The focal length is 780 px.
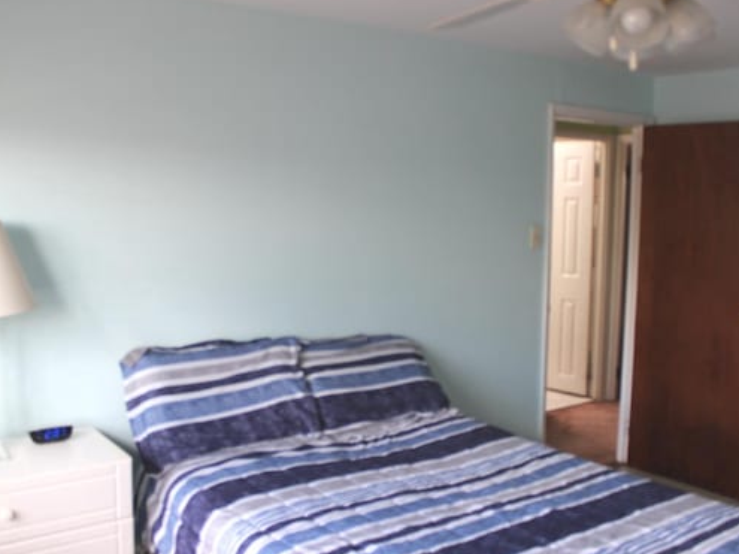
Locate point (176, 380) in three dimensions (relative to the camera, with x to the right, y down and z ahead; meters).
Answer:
(-0.68, 0.36, 2.74)

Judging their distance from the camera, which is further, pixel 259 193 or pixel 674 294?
pixel 674 294

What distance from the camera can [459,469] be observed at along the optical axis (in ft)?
8.54

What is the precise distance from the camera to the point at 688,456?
4.18 metres

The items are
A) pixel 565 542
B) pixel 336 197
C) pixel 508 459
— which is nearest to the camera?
pixel 565 542

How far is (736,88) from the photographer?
159 inches

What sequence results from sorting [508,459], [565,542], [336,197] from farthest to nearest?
[336,197] > [508,459] > [565,542]

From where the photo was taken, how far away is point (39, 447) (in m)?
2.49

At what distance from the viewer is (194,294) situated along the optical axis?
292 centimetres

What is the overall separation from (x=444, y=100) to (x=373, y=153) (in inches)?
18.5

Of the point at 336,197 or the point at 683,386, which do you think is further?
the point at 683,386

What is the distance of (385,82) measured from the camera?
336 centimetres

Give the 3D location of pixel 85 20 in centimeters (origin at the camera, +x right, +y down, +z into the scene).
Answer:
(-96, -86, 260)

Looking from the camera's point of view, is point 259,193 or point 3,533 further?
point 259,193

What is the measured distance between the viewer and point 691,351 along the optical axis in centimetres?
415

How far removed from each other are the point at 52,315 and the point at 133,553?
0.83 m

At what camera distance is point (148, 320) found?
2.83 m

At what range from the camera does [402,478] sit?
249cm

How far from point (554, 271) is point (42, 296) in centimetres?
400

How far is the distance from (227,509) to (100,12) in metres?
1.69

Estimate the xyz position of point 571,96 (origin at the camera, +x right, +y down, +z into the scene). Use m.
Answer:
(1.04, -0.94, 4.01)

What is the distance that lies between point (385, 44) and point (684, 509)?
216 centimetres

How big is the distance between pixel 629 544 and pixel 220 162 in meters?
1.90
